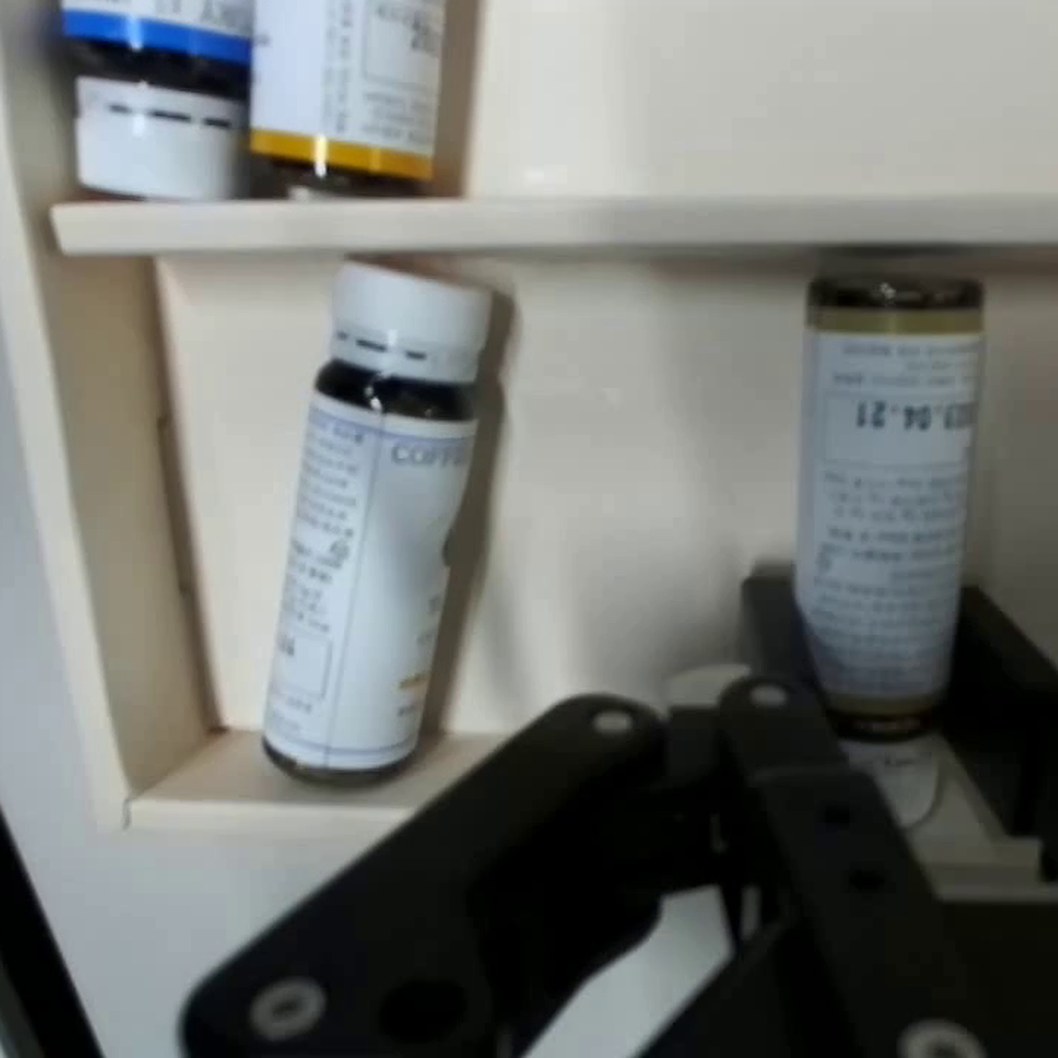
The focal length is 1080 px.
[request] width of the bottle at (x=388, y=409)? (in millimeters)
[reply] 22 mm
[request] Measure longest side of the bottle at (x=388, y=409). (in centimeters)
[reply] 7.9 cm
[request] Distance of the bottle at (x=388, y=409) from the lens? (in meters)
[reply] 0.151 m
